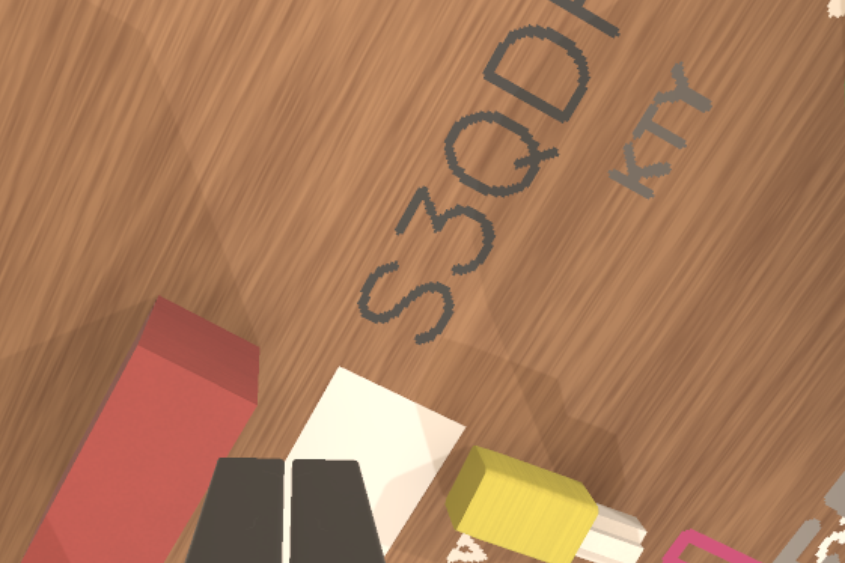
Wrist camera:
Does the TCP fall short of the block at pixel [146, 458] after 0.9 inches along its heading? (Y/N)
Y

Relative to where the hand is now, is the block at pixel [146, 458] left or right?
left

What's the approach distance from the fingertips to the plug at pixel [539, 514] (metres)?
0.064 metres

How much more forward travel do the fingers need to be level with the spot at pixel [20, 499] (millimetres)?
75 millimetres

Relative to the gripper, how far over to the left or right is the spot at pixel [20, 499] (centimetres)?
left: 6.4 centimetres

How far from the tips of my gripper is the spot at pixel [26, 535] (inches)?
4.4 inches

